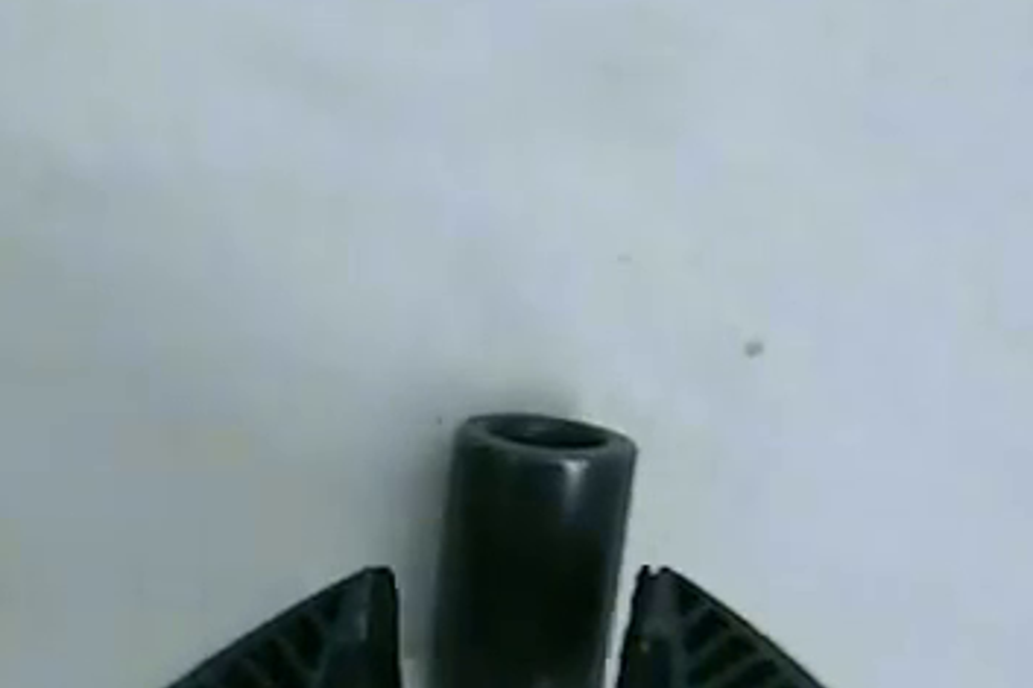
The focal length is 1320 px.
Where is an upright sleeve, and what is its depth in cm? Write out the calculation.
Location: (525, 531)
Endpoints: (434, 591), (611, 615)
Apparent span = √((611 - 434)² + (615 - 591)²) = 179 px
Actual span ≈ 1.7 cm
Depth = focal length · actual span / apparent span = 1320 · 1.7 / 179 = 12.5 cm
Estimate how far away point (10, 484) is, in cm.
13.3
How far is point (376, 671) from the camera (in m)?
0.120
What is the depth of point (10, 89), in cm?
12.5
